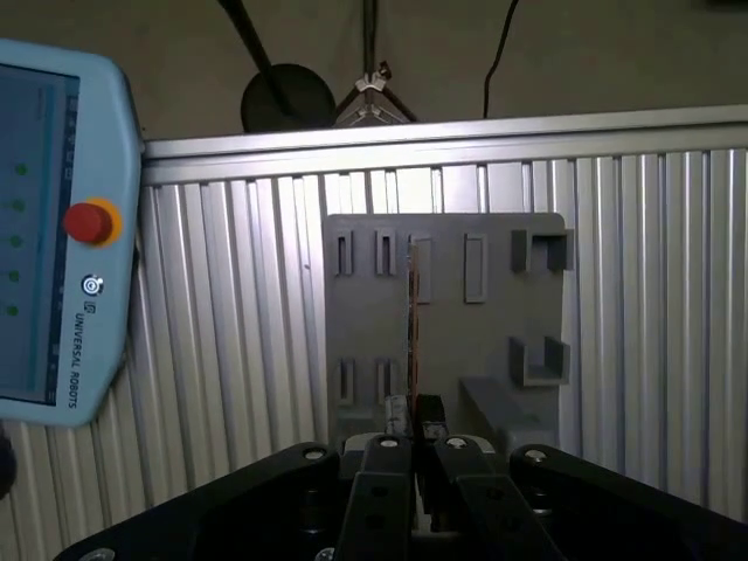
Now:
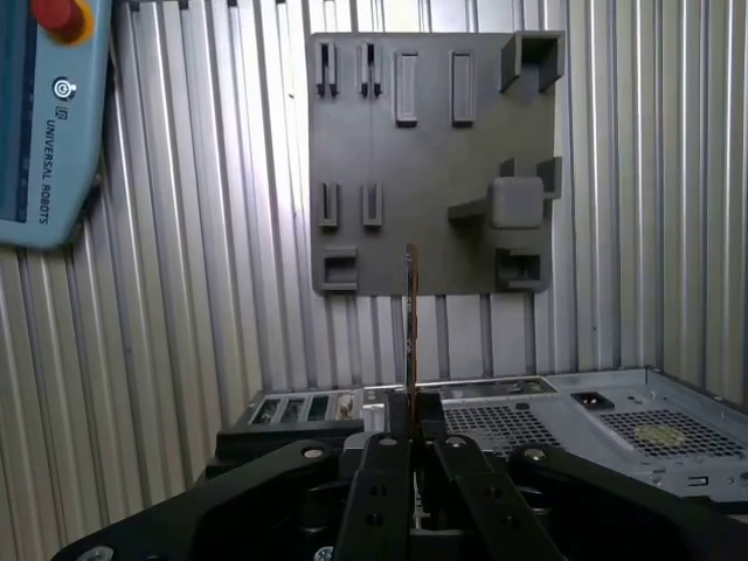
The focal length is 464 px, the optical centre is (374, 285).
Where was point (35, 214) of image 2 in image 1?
[64, 399]
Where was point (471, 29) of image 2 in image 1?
[483, 210]
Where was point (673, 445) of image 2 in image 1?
out of view
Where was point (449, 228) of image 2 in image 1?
[459, 399]
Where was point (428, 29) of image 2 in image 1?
[441, 210]
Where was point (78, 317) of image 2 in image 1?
[103, 476]
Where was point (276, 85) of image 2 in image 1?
[293, 257]
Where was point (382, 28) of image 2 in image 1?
[397, 210]
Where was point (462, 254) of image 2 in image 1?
[472, 420]
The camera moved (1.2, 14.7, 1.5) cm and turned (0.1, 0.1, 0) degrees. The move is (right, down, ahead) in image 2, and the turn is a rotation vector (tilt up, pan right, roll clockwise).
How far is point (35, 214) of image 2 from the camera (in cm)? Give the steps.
Same point in image 1: (64, 399)
Lens distortion: small
Without the rotation = (64, 399) rotated by (-0.1, -0.1, 0) degrees = (63, 400)
Disparity in y = 400 − 214 = 186 px
Pixels from centre = 400 − 285 = 115 px
Depth = (focal length × move down − pixels from centre × move ahead) / disparity = (464 × 14.7 − 115 × 1.5) / 186 = (6820.8 − 172.5) / 186 = 6648.3 / 186 = 35.7 cm
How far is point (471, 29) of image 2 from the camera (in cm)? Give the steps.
Same point in image 1: (483, 210)
Lens distortion: small
Without the rotation = (483, 210) rotated by (-0.1, -0.1, 0) degrees = (482, 211)
Disparity in y = 211 − 29 = 182 px
Pixels from centre = 211 − 285 = -74 px
Depth = (focal length × move down − pixels from centre × move ahead) / disparity = (464 × 14.7 − (-74) × 1.5) / 182 = (6820.8 − (-111)) / 182 = 6931.8 / 182 = 38.1 cm
